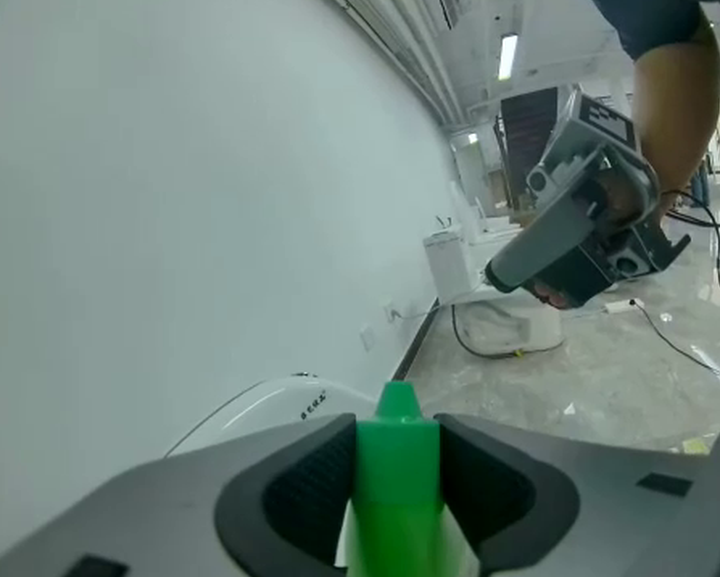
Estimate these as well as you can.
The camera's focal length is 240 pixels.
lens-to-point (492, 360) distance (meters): 1.4
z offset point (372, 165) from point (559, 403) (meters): 0.5
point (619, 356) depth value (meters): 0.9
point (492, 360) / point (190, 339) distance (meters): 1.5
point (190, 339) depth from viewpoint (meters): 0.5
